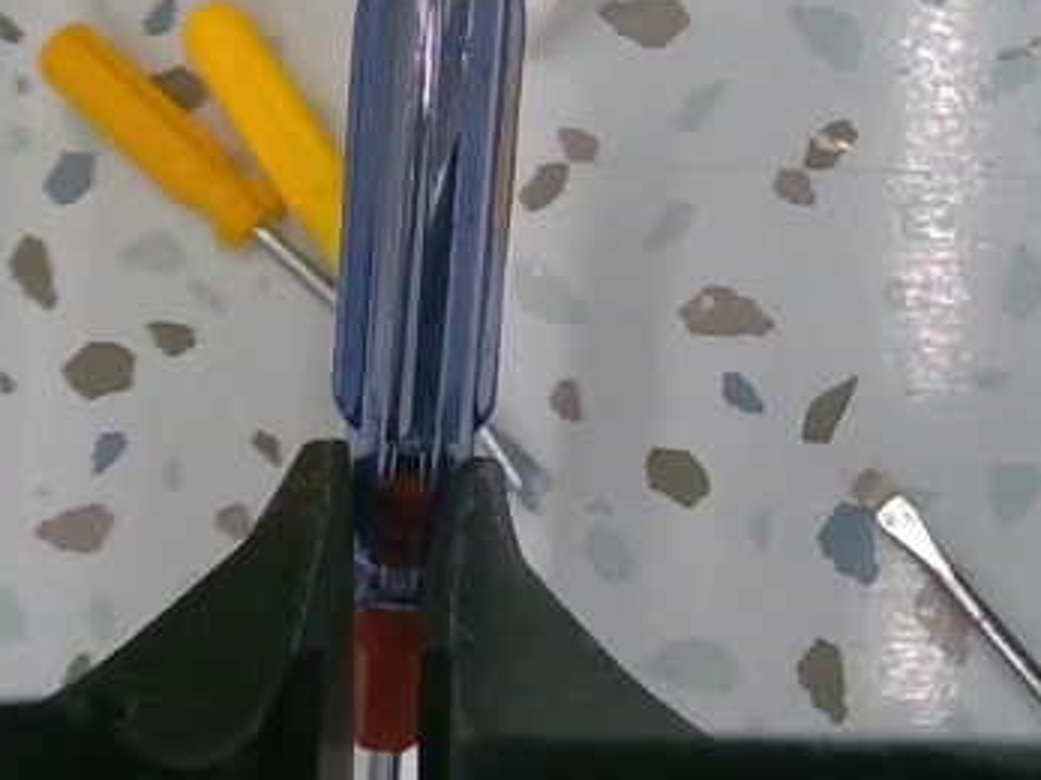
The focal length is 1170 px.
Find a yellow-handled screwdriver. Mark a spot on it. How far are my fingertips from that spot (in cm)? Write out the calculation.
Where the fingertips would meet: at (404, 479), depth ≈ 14.8 cm
Yellow-handled screwdriver: at (172, 148), depth ≈ 27.7 cm
Forward = object depth - fingertip depth = 27.7 - 14.8 = 12.9 cm
Right of the fingertips ≈ -6.2 cm
Down from the fingertips ≈ -5.7 cm
Straight-line distance = sqrt(forward^2 + right^2 + down^2) = sqrt(12.9^2 + (-6.2)^2 + (-5.7)^2) = 15.4 cm
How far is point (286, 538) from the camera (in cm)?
11.0
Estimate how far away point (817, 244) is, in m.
0.271
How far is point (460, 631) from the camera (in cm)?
8.9
